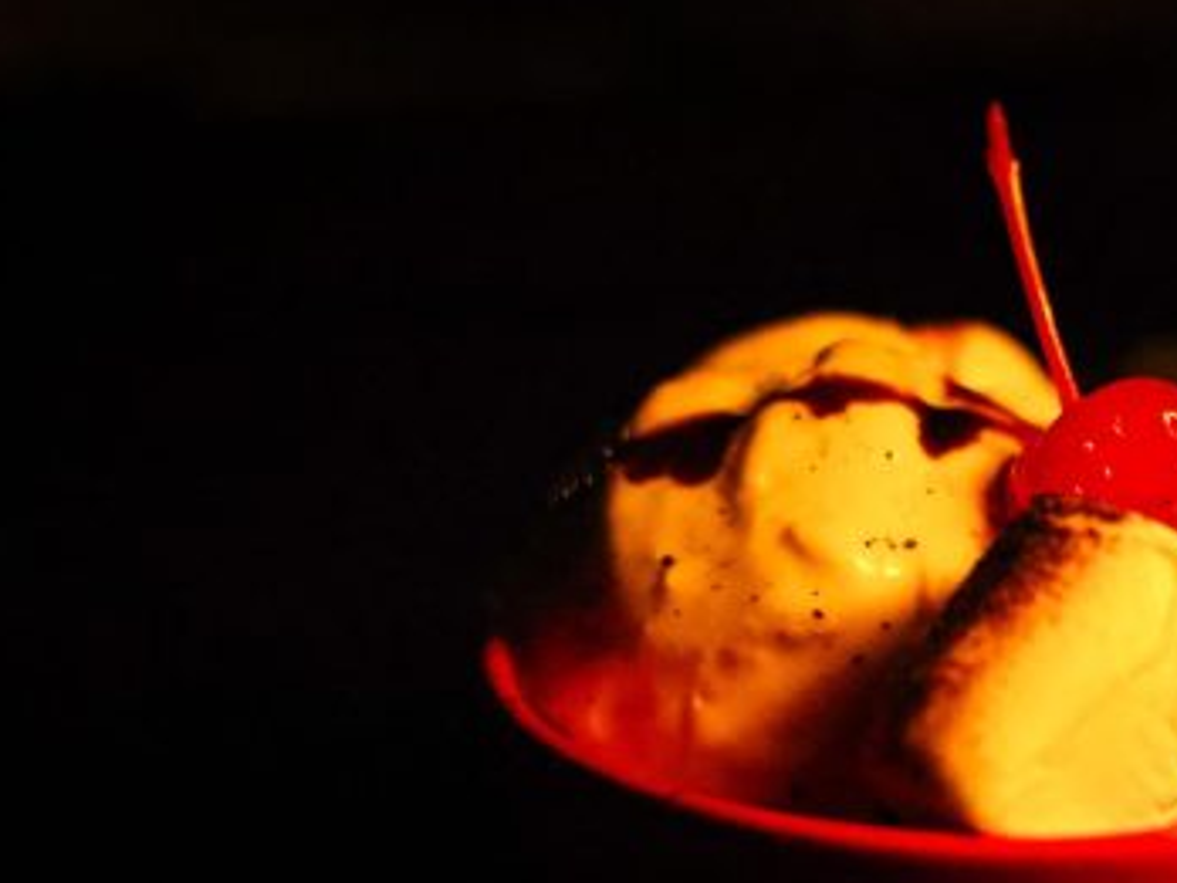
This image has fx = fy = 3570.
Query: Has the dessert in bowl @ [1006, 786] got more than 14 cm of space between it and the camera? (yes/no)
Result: Yes
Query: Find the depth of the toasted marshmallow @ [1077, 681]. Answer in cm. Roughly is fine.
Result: Approximately 29 cm
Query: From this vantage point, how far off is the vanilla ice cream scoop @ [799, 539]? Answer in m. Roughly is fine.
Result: Approximately 0.31 m
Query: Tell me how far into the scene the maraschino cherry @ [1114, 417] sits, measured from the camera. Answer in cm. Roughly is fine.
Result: Approximately 32 cm
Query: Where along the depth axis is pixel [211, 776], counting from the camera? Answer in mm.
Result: Approximately 423 mm
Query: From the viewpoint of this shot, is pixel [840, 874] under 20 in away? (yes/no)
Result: Yes
